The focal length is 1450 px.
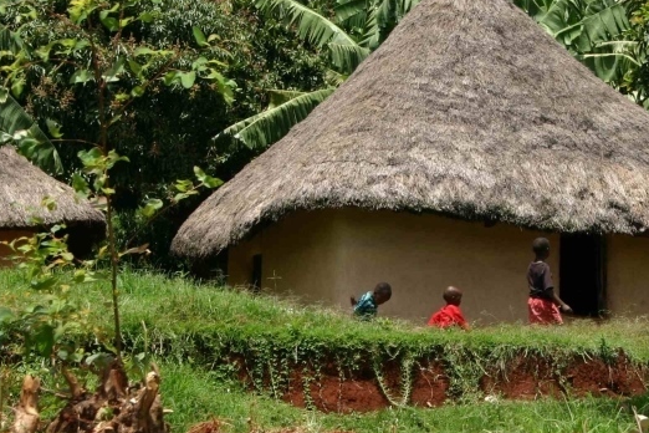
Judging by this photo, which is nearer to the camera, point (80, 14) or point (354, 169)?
point (80, 14)

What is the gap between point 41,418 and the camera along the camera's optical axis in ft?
20.0

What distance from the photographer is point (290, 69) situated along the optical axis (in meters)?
20.0

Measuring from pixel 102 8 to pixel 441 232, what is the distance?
8039 millimetres

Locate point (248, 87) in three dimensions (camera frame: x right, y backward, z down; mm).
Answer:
(-1016, -19515, -1715)

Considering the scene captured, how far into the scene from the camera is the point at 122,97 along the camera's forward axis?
5641mm

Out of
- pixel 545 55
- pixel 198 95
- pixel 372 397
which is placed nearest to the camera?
pixel 372 397

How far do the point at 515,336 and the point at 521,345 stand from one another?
1.09ft

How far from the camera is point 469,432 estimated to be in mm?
7540

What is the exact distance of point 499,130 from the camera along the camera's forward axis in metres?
13.9

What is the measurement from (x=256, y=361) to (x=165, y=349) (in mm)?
617

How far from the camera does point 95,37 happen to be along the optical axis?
5.86m

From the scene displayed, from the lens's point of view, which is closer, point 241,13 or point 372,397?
point 372,397

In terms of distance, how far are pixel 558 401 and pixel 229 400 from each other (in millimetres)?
2261

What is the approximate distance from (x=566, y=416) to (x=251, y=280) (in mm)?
8288

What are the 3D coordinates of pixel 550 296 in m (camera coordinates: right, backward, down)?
(1.89, -12.07, 0.67)

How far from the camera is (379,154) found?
13.2 m

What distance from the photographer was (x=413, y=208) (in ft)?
42.0

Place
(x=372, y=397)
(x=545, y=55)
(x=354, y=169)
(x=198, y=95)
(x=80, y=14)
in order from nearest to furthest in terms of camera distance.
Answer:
(x=80, y=14)
(x=372, y=397)
(x=354, y=169)
(x=545, y=55)
(x=198, y=95)

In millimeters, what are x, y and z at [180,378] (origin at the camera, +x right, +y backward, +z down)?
(-886, -8995, 1003)

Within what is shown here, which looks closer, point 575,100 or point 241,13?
point 575,100

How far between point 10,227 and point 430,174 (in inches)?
252

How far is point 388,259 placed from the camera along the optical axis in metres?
13.4
